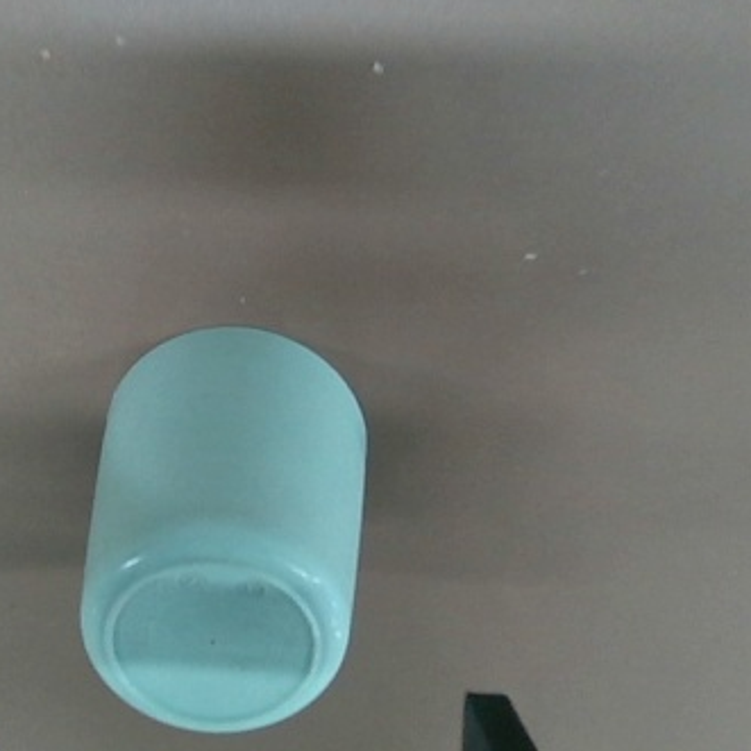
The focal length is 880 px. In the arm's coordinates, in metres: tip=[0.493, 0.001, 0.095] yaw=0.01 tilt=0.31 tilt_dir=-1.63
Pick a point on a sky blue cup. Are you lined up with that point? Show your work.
Sky blue cup: pixel (232, 463)
Where the gripper would land: (219, 644)
Gap right in the image ≈ 0.001 m
Gap up in the image ≈ 0.027 m
Image right, in the arm's axes = (cos(yaw), sin(yaw)) = (cos(0.01), sin(0.01)) = (1.000, 0.010)
Image up, in the arm's axes = (-sin(yaw), cos(yaw)) = (-0.010, 1.000)
Move = gap right × image right + gap up × image up = 0.001 × (1.000, 0.010) + 0.027 × (-0.010, 1.000) = (0.001, 0.027) m
Target = tip + move = (0.493, 0.001) + (0.001, 0.027) = (0.494, 0.028) m
Distance to move = √(0.001² + 0.027²) = 0.027 m
Lined up (within 0.02 m)? 0.027 ≥ 0.02, so no
